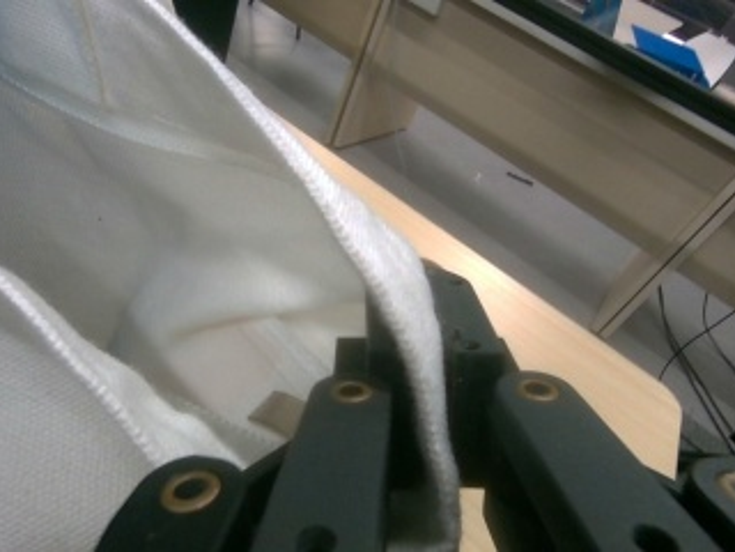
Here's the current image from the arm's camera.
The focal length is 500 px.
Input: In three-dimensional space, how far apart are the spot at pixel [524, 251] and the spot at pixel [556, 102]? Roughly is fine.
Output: 0.6 meters
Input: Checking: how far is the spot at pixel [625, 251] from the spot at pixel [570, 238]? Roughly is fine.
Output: 0.3 meters
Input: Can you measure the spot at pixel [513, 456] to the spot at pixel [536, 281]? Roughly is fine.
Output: 1.7 meters
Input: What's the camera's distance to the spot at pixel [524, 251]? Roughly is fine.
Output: 1.8 meters
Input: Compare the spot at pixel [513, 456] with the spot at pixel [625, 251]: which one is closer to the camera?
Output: The spot at pixel [513, 456]
